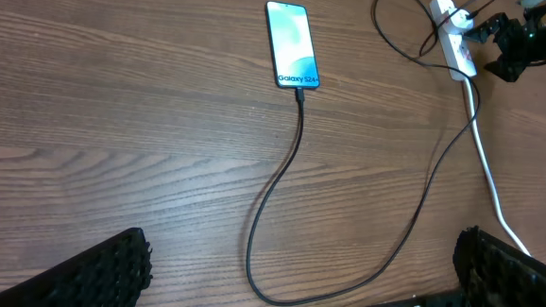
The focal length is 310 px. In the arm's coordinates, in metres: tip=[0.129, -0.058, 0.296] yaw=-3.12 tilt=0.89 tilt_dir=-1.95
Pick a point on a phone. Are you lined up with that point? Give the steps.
Phone: pixel (297, 72)
Spot straight below the gripper: (180, 243)
Gap right in the picture ≈ 0.143 m
Gap up in the picture ≈ 0.262 m
Picture right, in the arm's axes = (cos(yaw), sin(yaw)) = (cos(-3.12), sin(-3.12)) = (-1.000, -0.022)
Picture up, in the arm's axes = (-sin(yaw), cos(yaw)) = (0.022, -1.000)
Move = gap right · picture right + gap up · picture up = 0.143 · (-1.000, -0.022) + 0.262 · (0.022, -1.000) = (-0.137, -0.265) m
New position = tip + move = (0.129, -0.058) + (-0.137, -0.265) = (-0.008, -0.323) m
Distance to move = √((-0.137)² + (-0.265)²) = 0.298 m
Lined up (within 0.02 m)? 0.298 ≥ 0.02, so no
